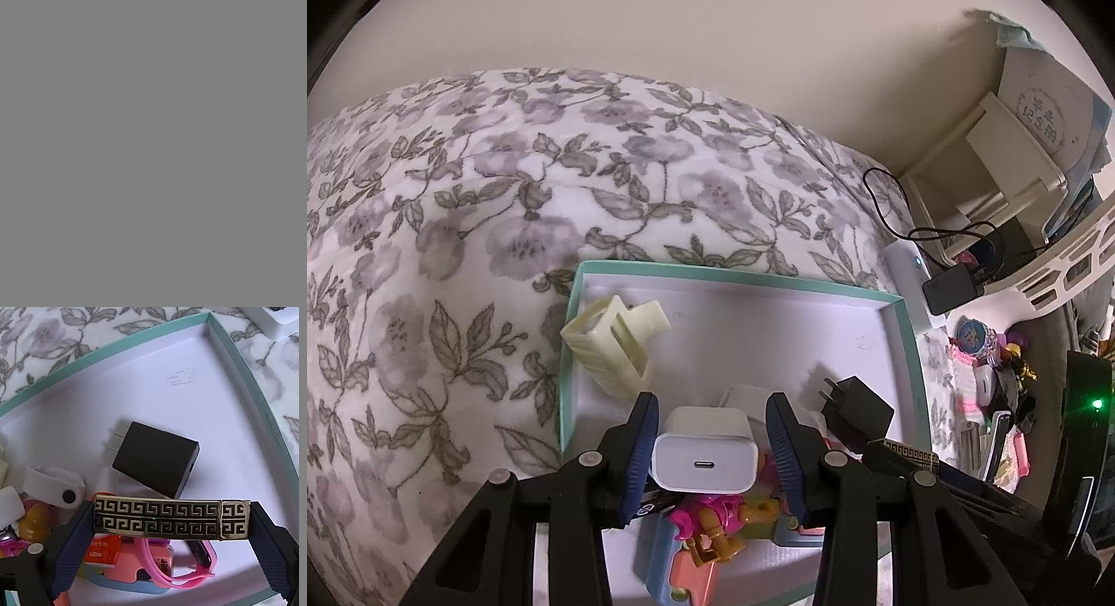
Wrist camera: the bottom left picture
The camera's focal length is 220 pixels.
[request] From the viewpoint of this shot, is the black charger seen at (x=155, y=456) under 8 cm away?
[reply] No
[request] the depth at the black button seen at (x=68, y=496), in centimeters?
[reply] 15.1 cm
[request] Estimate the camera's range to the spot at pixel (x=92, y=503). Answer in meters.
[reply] 0.111 m
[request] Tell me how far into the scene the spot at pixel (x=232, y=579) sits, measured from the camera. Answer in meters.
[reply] 0.153 m
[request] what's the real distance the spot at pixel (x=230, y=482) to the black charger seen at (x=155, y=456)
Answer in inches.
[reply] 2.5 in
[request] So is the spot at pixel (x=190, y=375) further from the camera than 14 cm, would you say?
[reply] Yes
